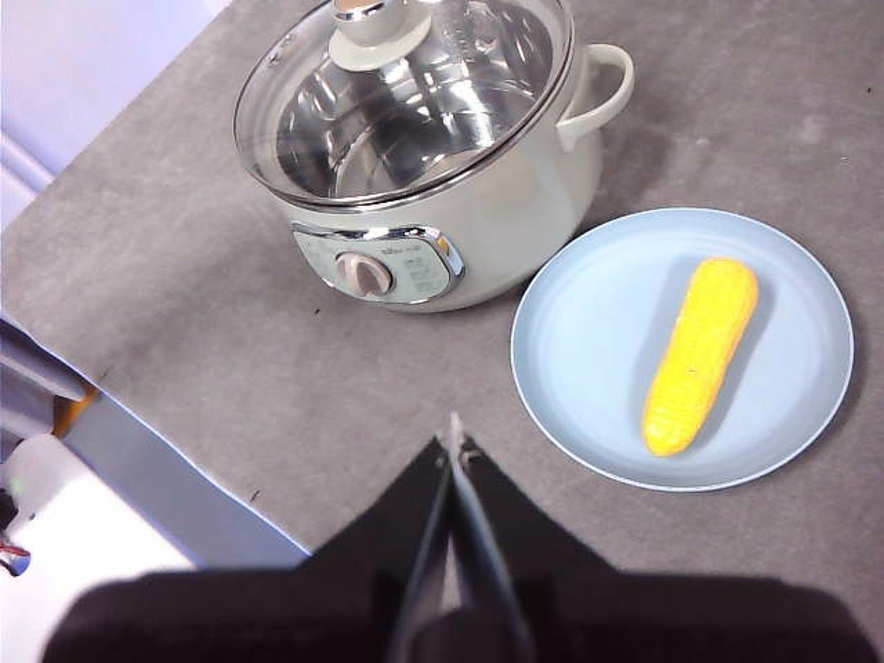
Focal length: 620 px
- Roughly how long would you say the corn is, in mm?
- 128 millimetres
- Along the viewing direction, how far away is the lid, in mm?
- 493 millimetres
- How far from the plate at 597,314 is the corn at 723,293, in mm?
- 84 millimetres
- What's the spatial distance between the lid at 381,97 and the knob at 366,275, in mm?
- 174 millimetres
